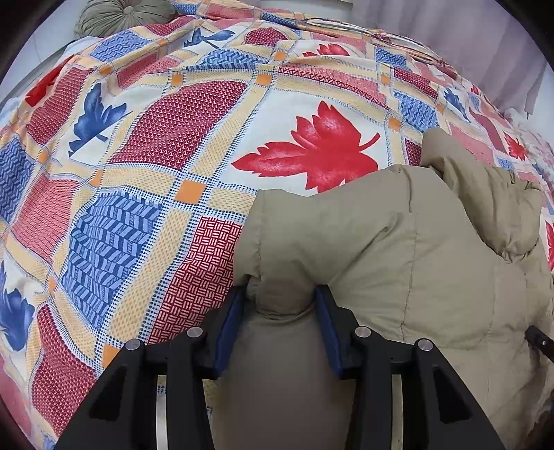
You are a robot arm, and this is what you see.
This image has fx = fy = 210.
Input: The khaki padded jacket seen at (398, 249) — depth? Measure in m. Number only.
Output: 0.095
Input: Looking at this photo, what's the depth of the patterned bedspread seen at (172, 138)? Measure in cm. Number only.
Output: 15.8
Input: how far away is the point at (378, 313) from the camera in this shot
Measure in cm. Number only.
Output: 8.5
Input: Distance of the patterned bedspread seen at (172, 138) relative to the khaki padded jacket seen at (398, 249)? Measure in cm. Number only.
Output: 19.0
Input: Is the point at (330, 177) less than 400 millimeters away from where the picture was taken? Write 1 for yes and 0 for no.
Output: 1
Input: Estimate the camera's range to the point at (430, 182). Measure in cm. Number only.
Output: 13.9
